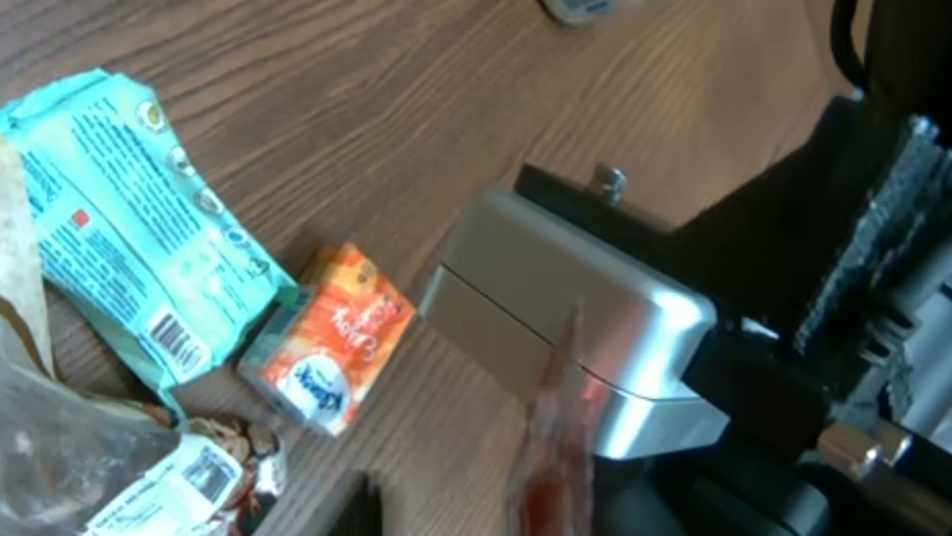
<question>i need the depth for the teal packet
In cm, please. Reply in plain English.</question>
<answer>Roughly 25.5 centimetres.</answer>
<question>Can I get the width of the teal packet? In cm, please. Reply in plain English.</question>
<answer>roughly 6.3 centimetres</answer>
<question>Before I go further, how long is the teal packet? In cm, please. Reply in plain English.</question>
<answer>Around 11.8 centimetres, longest side.</answer>
